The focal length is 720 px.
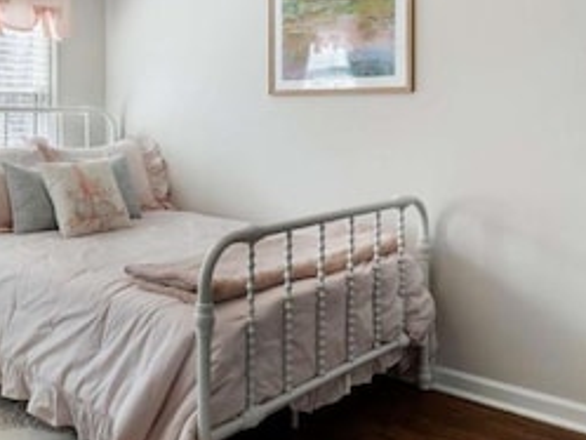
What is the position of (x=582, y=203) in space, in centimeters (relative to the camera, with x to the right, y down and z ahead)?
(104, -8, 298)

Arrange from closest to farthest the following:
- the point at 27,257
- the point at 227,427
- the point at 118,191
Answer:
the point at 227,427 < the point at 27,257 < the point at 118,191

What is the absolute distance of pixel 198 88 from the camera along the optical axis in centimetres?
401

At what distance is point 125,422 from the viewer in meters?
2.11

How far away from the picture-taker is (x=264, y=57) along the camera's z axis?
146 inches

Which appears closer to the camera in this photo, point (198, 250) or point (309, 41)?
point (198, 250)

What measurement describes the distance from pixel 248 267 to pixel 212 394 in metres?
0.46

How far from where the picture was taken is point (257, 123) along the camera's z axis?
3.80 meters

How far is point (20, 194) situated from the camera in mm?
3151

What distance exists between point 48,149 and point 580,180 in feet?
7.74

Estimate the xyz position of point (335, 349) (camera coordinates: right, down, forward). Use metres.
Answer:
(0.13, 0.45, 2.72)

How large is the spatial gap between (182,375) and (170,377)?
35 millimetres

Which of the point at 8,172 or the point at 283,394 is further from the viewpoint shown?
the point at 8,172

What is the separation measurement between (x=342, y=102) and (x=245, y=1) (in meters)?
0.80

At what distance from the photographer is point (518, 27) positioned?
9.89ft

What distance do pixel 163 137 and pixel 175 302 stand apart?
83.8 inches

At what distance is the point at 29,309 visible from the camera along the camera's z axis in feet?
8.50

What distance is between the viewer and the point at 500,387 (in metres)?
3.26

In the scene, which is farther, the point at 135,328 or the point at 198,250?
the point at 198,250

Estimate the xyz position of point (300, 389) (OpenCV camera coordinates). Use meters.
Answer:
(0.00, 0.55, 2.52)

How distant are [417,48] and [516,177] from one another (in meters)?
0.68

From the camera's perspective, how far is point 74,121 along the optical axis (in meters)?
4.31

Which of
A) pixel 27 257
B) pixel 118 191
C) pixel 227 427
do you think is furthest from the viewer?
pixel 118 191
